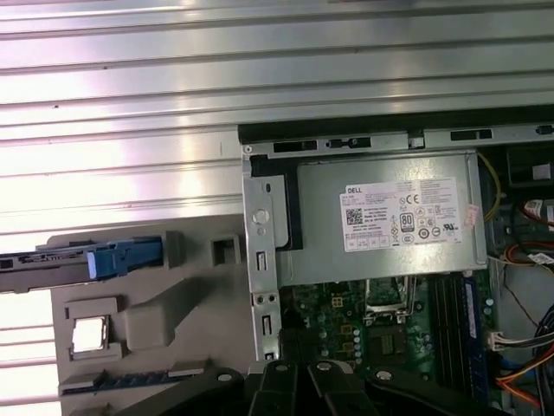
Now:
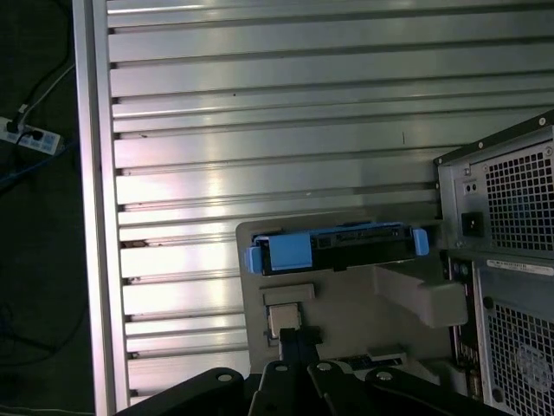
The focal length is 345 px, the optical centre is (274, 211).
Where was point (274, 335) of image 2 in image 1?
[79, 349]
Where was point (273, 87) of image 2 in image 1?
[95, 99]
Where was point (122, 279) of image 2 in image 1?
out of view
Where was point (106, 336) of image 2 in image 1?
out of view
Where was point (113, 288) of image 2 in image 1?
out of view
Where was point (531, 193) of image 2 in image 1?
hidden
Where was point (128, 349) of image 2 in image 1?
out of view
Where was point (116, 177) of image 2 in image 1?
out of view
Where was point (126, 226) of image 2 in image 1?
out of view
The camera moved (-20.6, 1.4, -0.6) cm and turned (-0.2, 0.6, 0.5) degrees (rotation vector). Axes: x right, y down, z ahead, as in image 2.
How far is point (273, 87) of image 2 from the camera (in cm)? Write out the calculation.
In image 1: (95, 99)
Lens distortion: small
Corrected for the turn = (95, 99) rotated by (0.2, -0.6, -0.5) degrees = (89, 99)
Disparity in x = 89 - 273 = -184 px
Pixels from centre = 89 - 274 = -185 px
Depth = (focal length * move right - pixels from centre * move ahead) / disparity = (345 * (-20.6) - (-185) * (-0.6)) / (-184) = (-7107 - 111) / (-184) = -7218 / (-184) = 39.2 cm
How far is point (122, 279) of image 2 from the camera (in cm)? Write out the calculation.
In image 1: out of view, so can't triangulate
Depth ≈ 37.5 cm
